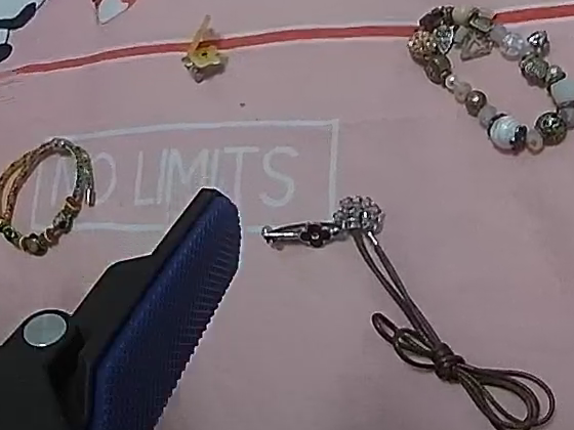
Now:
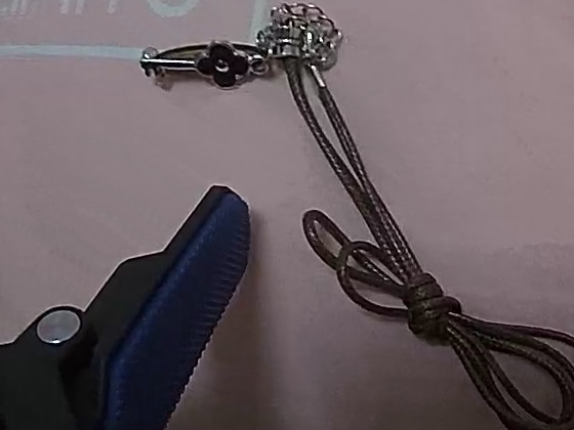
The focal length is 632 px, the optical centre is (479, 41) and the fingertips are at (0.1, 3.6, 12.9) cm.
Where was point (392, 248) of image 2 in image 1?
[423, 330]
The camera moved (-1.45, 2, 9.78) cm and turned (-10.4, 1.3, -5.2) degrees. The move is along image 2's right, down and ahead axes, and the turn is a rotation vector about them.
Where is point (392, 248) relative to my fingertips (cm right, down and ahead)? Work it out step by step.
In image 1: (423, 330)
Lens distortion: too large to triangulate
Estimated depth ≈ 11.8 cm
Right of the camera ≈ -1.7 cm
Down from the camera ≈ 4.1 cm
Offset = (right, down, depth) - fingertips = (-1.7, 4.1, 11.8) - (0.1, 3.6, 12.9) = (-1.8, 0.5, -1.1) cm
Between the fingers? yes
